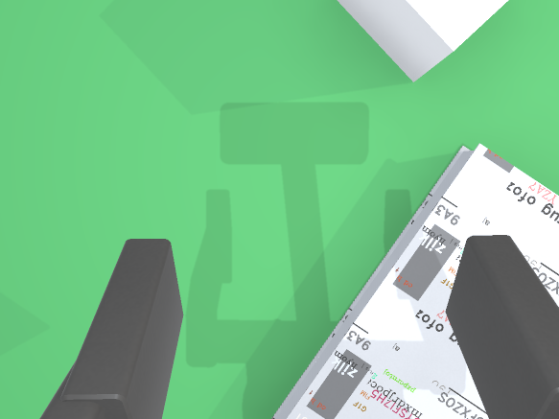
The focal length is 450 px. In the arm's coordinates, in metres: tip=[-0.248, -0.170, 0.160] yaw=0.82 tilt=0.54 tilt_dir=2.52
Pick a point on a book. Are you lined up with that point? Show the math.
Book: at (411, 287)
Where the gripper would land: (312, 225)
Gap right in the picture ≈ 0.040 m
Gap up in the picture ≈ -0.022 m
Picture right, in the arm's axes = (cos(yaw), sin(yaw)) = (cos(0.82), sin(0.82)) = (0.682, 0.731)
Picture up, in the arm's axes = (-sin(yaw), cos(yaw)) = (-0.731, 0.682)
Move = gap right × picture right + gap up × picture up = 0.040 × (0.682, 0.731) + (-0.022) × (-0.731, 0.682) = (0.043, 0.014) m
Goal = tip + move = (-0.248, -0.170) + (0.043, 0.014) = (-0.205, -0.156) m
Length of the move = √(0.043² + 0.014²) = 0.045 m
Lined up (within 0.02 m)? 0.045 ≥ 0.02, so no
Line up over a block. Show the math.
Block: at (426, 1)
Where the gripper would land: (312, 225)
Gap right in the picture ≈ 0.035 m
Gap up in the picture ≈ 0.079 m
Picture right, in the arm's axes = (cos(yaw), sin(yaw)) = (cos(0.82), sin(0.82)) = (0.682, 0.731)
Picture up, in the arm's axes = (-sin(yaw), cos(yaw)) = (-0.731, 0.682)
Move = gap right × picture right + gap up × picture up = 0.035 × (0.682, 0.731) + 0.079 × (-0.731, 0.682) = (-0.034, 0.079) m
Goal = tip + move = (-0.248, -0.170) + (-0.034, 0.079) = (-0.282, -0.091) m
Length of the move = √((-0.034)² + 0.079²) = 0.086 m
Lined up to begin with (within 0.02 m)? 0.086 ≥ 0.02, so no
